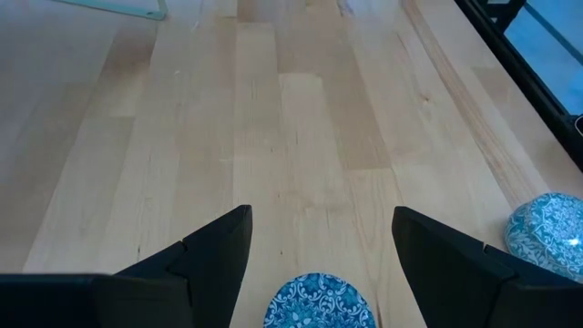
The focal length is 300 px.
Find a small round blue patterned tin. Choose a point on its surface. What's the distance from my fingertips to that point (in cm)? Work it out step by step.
Where the fingertips would meet: pixel (321, 218), depth ~ 11.0 cm
Small round blue patterned tin: pixel (316, 302), depth ~ 16.8 cm
Forward = object depth - fingertip depth = 16.8 - 11.0 = 5.8 cm
Right of the fingertips ~ 0.3 cm
Down from the fingertips ~ 5.8 cm
Straight-line distance = sqrt(forward**2 + right**2 + down**2) = sqrt(5.8**2 + 0.3**2 + 5.8**2) = 8.2 cm
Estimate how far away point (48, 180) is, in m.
0.24
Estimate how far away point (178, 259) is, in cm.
6.5
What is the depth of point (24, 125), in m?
0.27
